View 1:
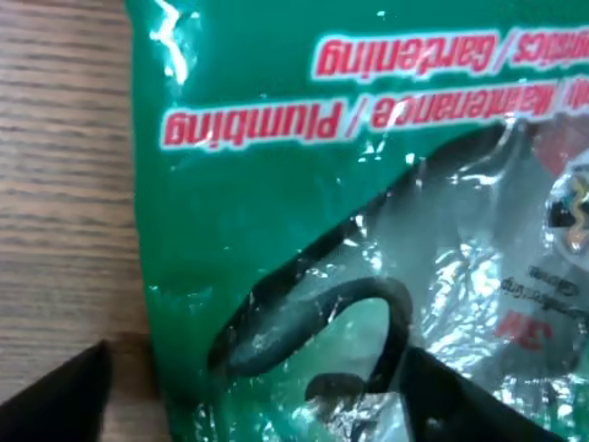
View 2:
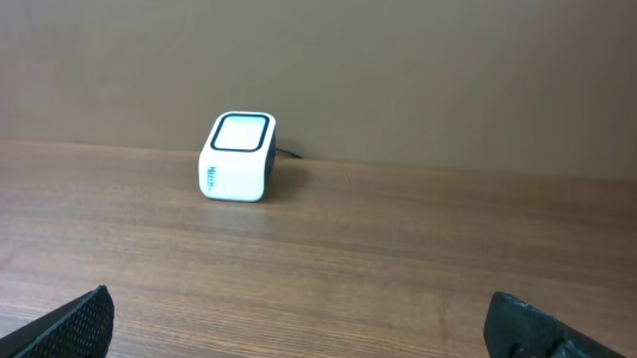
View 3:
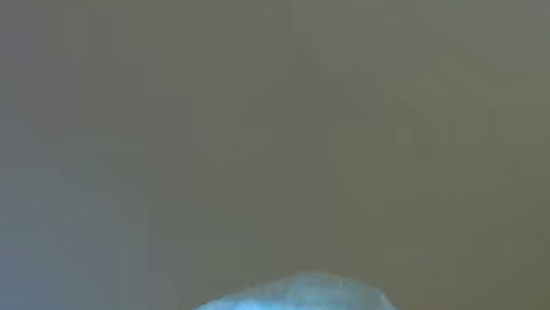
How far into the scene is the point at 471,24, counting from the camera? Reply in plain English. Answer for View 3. It's 25.0 cm away.
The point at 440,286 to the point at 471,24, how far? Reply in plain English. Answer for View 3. They're about 12.7 cm apart.
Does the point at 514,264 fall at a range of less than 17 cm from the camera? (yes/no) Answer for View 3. no
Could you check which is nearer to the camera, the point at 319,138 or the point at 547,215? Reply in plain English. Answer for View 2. The closer one is the point at 547,215.
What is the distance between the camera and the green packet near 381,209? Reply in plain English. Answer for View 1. The depth is 9.8 cm.
